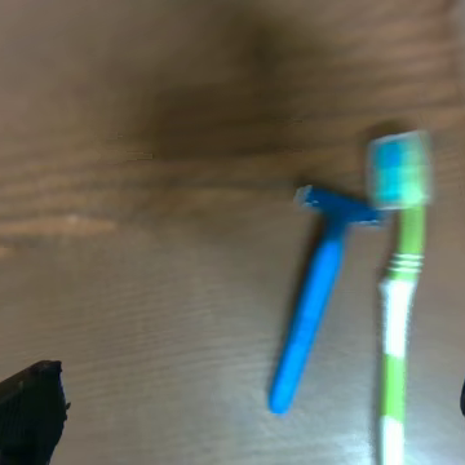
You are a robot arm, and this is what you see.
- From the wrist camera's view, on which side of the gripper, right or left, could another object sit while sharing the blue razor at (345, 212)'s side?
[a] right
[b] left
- a
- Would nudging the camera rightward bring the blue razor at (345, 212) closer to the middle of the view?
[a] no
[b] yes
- b
